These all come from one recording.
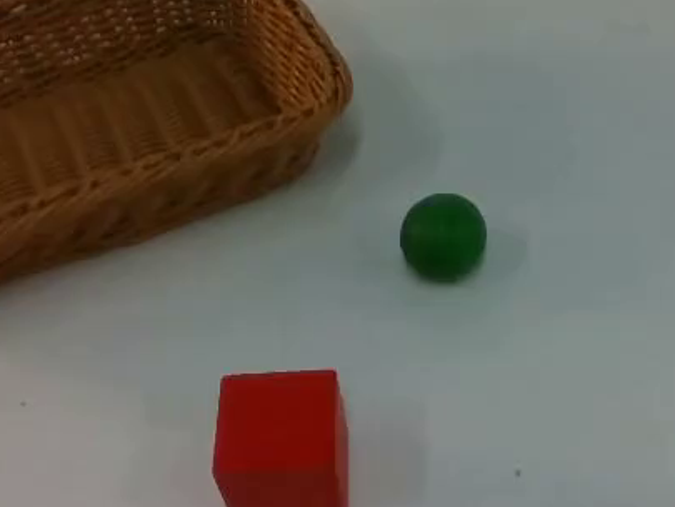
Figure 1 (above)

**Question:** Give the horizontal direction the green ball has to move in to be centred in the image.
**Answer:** left

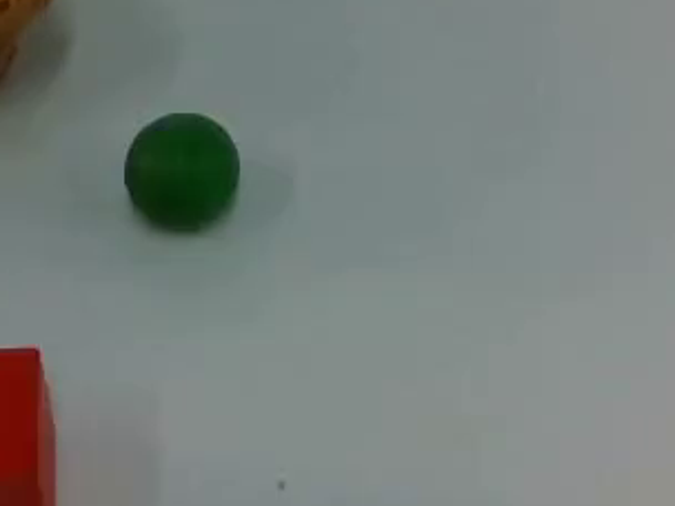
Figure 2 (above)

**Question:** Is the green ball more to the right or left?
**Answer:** left

